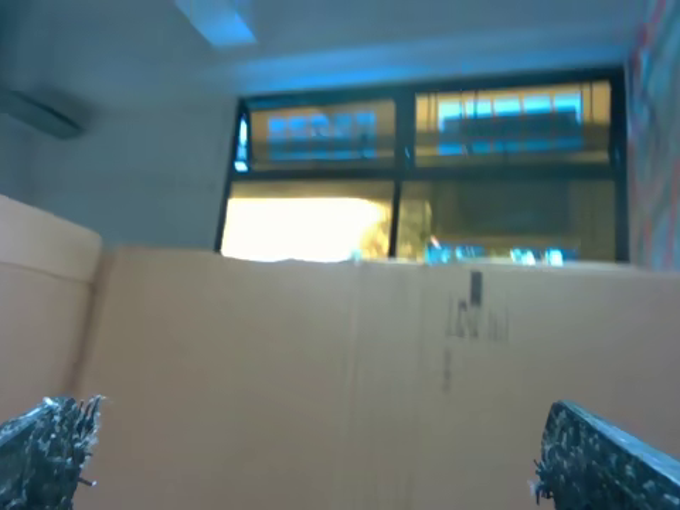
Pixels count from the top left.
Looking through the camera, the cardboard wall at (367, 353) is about 3.0 ft away.
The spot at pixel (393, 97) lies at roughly 10.4 ft from the camera.
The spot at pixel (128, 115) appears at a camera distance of 12.2 ft.
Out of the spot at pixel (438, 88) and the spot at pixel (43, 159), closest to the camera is the spot at pixel (438, 88).
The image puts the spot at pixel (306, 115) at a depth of 11.0 ft.
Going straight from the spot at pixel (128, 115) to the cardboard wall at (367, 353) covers 11.8 ft.
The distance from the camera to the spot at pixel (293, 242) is 10.5 ft.
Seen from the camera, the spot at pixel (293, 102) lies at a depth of 11.3 ft.
